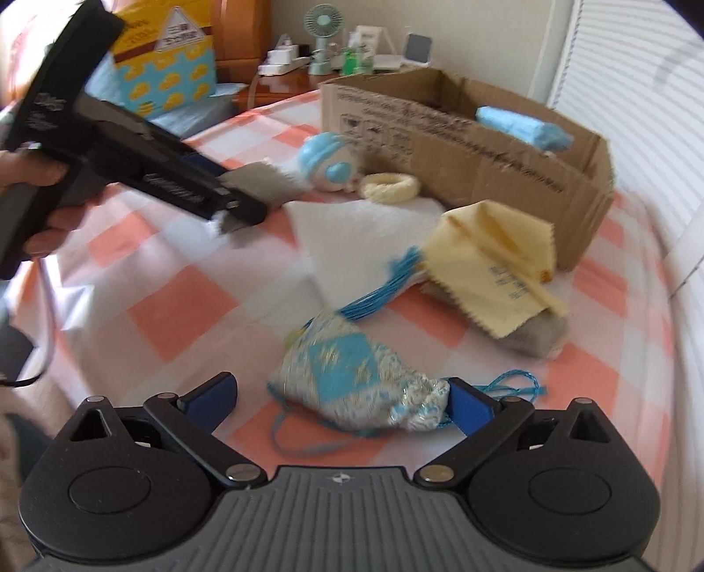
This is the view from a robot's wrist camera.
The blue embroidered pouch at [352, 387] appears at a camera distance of 13.3 centimeters.
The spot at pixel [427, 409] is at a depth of 12.6 centimeters.
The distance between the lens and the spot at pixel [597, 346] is 16.6 centimeters.
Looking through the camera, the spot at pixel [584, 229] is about 17.2 centimeters away.
